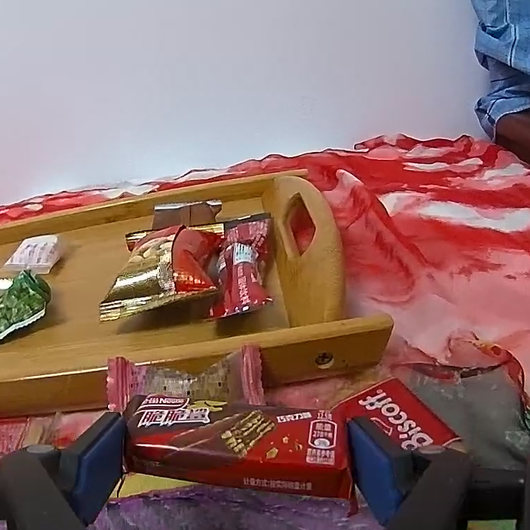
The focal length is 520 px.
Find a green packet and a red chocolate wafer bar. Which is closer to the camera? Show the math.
Green packet: at (23, 303), depth: about 28.8 cm
Red chocolate wafer bar: at (245, 446), depth: about 13.0 cm
Depths: 13.0 < 28.8
Answer: red chocolate wafer bar
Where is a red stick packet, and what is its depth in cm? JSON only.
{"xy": [389, 402], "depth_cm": 20.4}
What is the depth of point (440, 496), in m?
0.07
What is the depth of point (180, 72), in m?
0.66
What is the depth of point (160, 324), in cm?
27.8
